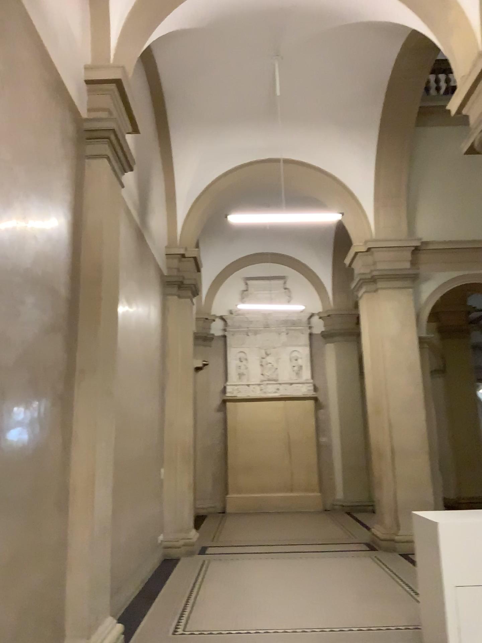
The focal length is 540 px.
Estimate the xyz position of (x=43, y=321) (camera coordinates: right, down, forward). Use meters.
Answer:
(-1.26, 0.01, 3.40)

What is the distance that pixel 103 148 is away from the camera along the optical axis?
454 centimetres

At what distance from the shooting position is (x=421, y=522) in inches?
159

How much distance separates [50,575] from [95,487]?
68cm

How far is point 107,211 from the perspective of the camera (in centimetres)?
444

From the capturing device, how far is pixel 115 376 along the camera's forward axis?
173 inches

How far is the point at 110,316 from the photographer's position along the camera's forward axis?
429cm

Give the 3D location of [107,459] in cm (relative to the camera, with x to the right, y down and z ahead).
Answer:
(-102, 106, 407)

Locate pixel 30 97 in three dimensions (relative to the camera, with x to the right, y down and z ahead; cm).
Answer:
(-131, -137, 331)

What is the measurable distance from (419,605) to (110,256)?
3.70m

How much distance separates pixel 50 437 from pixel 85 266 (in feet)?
4.49

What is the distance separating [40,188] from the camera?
3410 mm

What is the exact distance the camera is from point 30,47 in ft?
11.0

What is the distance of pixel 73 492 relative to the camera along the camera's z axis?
3787 millimetres

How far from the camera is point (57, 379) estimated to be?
12.0 ft
